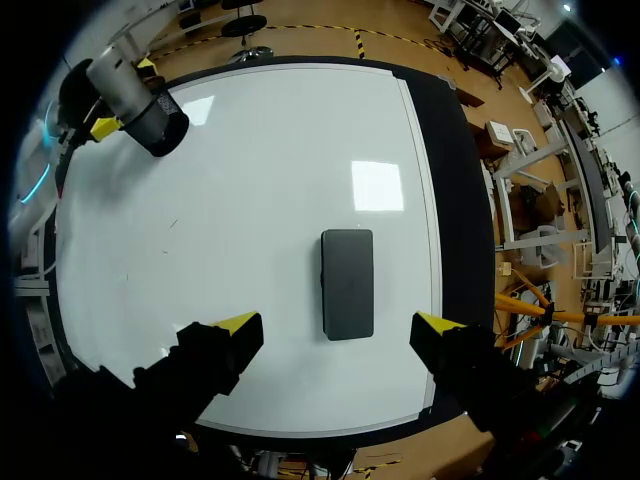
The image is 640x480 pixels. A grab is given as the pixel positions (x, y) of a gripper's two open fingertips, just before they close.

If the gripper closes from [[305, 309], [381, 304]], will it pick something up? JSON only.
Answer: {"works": true}

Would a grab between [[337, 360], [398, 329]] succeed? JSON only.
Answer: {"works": false, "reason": "misses"}

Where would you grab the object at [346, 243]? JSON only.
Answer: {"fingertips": [[311, 285], [374, 282]]}

